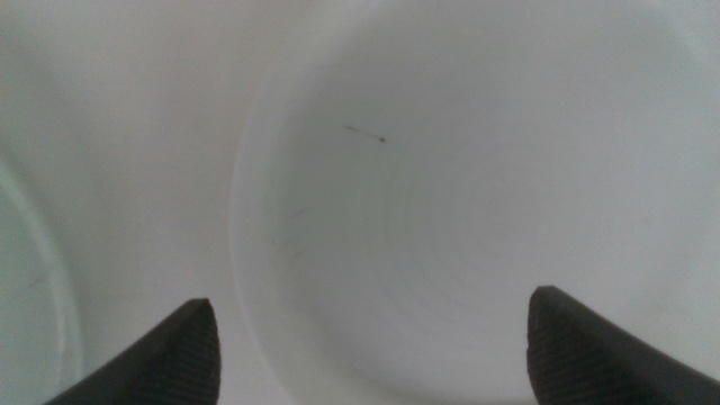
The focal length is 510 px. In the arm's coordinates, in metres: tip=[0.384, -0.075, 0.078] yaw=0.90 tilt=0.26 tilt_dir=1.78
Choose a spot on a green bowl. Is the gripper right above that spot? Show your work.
Green bowl: at (27, 294)
Where the gripper would land: (348, 261)
Offset right in the image ~ -0.100 m
Offset up in the image ~ -0.001 m
Image right, in the arm's axes = (cos(yaw), sin(yaw)) = (cos(0.90), sin(0.90)) = (0.622, 0.783)
Image up, in the arm's axes = (-sin(yaw), cos(yaw)) = (-0.783, 0.622)
Move = offset right * image right + offset up * image up = -0.100 * (0.622, 0.783) + (-0.001) * (-0.783, 0.622) = (-0.061, -0.079) m
New position = tip + move = (0.384, -0.075) + (-0.061, -0.079) = (0.323, -0.154) m
Length of the move = sqrt((-0.061)**2 + (-0.079)**2) = 0.100 m
Lined up (within 0.02 m)? 0.100 >= 0.02, so no
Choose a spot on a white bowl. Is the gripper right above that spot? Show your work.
White bowl: at (473, 214)
Where the gripper would land: (348, 261)
Offset right in the image ~ 0.043 m
Offset up in the image ~ 0.013 m
Image right, in the arm's axes = (cos(yaw), sin(yaw)) = (cos(0.90), sin(0.90)) = (0.622, 0.783)
Image up, in the arm's axes = (-sin(yaw), cos(yaw)) = (-0.783, 0.622)
Move = offset right * image right + offset up * image up = 0.043 * (0.622, 0.783) + 0.013 * (-0.783, 0.622) = (0.017, 0.042) m
New position = tip + move = (0.384, -0.075) + (0.017, 0.042) = (0.401, -0.033) m
Length of the move = sqrt(0.017**2 + 0.042**2) = 0.045 m
Lined up (within 0.02 m)? 0.045 >= 0.02, so no
